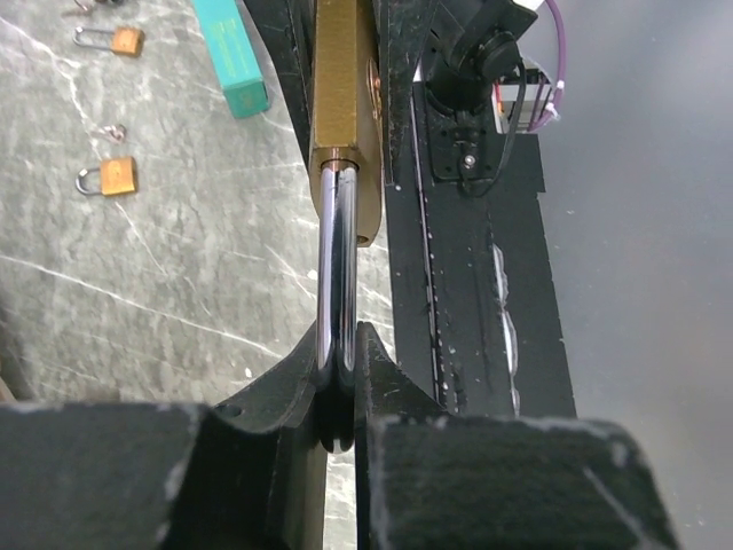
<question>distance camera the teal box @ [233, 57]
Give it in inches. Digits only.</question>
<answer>16.7</answer>
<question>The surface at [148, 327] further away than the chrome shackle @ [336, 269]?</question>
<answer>Yes.</answer>
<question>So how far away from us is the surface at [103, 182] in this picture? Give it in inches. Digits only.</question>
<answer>17.0</answer>
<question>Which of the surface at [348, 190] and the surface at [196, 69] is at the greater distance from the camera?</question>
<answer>surface at [196, 69]</answer>
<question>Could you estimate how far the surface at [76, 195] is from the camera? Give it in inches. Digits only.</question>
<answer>17.2</answer>
